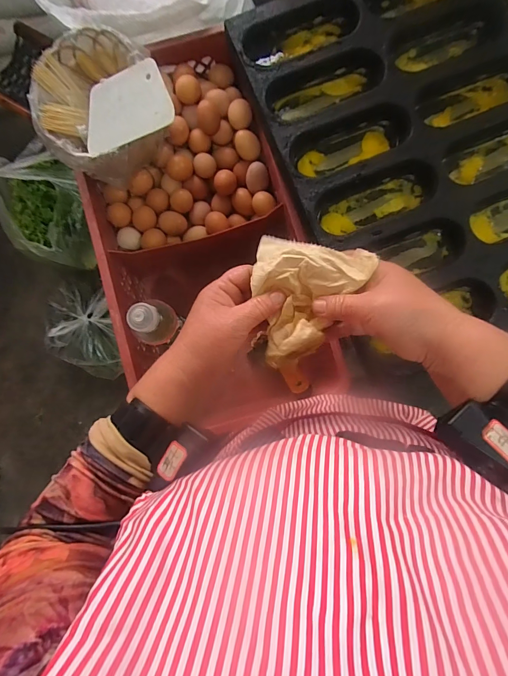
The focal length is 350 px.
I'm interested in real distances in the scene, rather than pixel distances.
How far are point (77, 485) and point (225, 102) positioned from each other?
631 millimetres

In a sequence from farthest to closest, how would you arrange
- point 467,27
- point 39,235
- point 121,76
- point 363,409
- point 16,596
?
1. point 39,235
2. point 467,27
3. point 121,76
4. point 363,409
5. point 16,596

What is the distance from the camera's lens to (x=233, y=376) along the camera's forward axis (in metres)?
0.694

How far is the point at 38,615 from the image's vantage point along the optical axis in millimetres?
187

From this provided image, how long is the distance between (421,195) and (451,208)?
0.053 meters

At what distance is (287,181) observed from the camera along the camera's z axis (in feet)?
1.720

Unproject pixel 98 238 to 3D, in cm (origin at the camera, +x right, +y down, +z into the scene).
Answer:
(-24.8, -16.0, 55.1)

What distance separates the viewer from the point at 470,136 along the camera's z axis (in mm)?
508

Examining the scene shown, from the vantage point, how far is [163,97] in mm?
464

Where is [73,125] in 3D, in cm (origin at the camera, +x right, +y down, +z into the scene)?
(-27.2, -32.1, 52.0)

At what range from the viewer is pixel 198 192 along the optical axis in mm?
645

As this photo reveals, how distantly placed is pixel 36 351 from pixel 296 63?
4.295 feet

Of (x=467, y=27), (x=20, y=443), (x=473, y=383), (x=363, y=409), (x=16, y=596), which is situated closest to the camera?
(x=16, y=596)

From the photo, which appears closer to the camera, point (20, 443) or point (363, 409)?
point (363, 409)

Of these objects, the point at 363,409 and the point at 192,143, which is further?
the point at 192,143

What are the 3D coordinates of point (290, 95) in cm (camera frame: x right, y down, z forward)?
(5.8, -38.3, 54.4)

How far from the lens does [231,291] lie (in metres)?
0.319

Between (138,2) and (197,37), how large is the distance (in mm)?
168

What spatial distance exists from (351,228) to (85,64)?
0.477m

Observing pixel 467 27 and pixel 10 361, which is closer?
pixel 467 27

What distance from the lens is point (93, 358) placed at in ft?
3.707

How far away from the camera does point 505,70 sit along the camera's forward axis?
531 mm

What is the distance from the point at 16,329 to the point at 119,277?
0.958 meters
